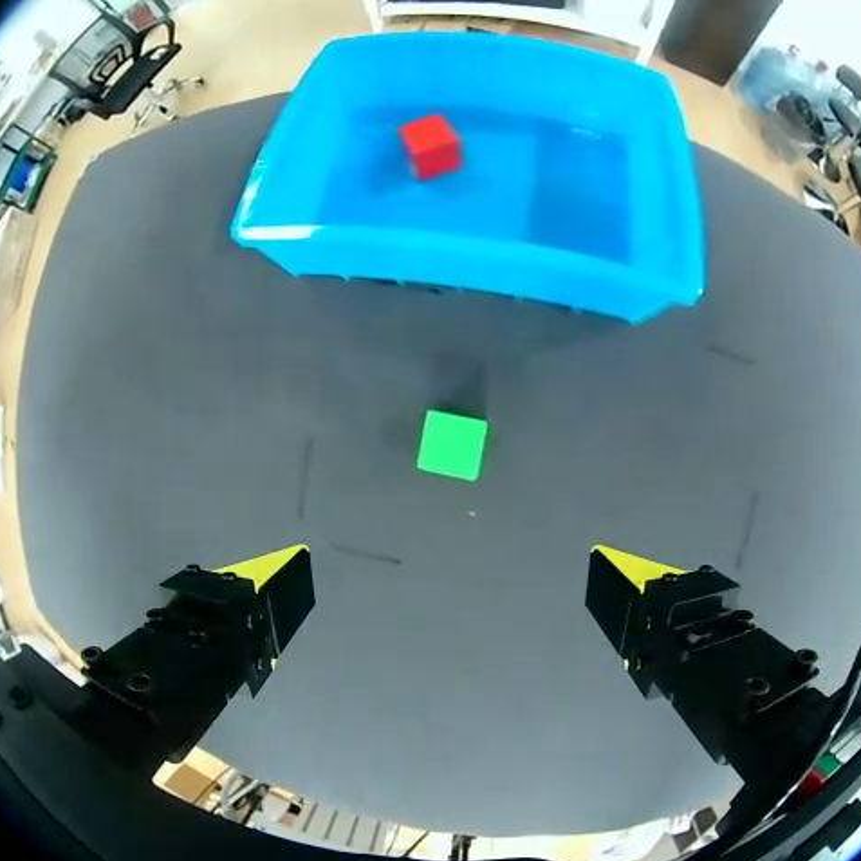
Edge to edge, how wide is the green cube @ (453, 437), in centimeters? Leave out the unit.
=> 3.1
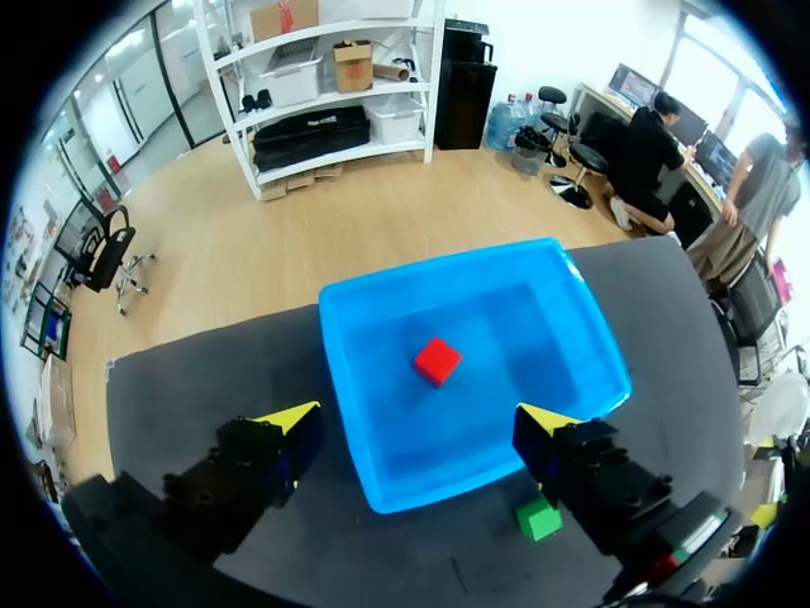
Edge to edge, how wide is the red cube @ (437, 360), in centimeters? Leave out the unit.
=> 2.9
